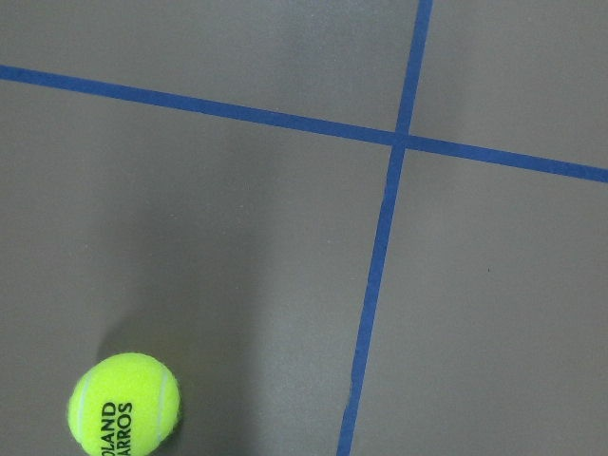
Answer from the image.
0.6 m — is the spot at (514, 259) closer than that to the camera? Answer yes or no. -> yes
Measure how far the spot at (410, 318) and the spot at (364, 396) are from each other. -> about 0.069 m
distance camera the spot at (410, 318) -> about 0.331 m
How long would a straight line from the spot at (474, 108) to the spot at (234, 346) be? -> about 0.252 m
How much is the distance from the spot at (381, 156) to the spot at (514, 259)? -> about 0.127 m
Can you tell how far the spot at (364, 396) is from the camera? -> about 0.334 m
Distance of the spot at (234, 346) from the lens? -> about 0.331 m
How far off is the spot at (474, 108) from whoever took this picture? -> about 0.324 m
